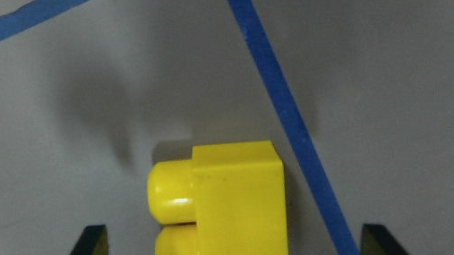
How far forward until the jaws are level with the yellow block at x=229, y=216 in cm? A rough figure will do. Tell me briefly. 1 cm from the fingertips.
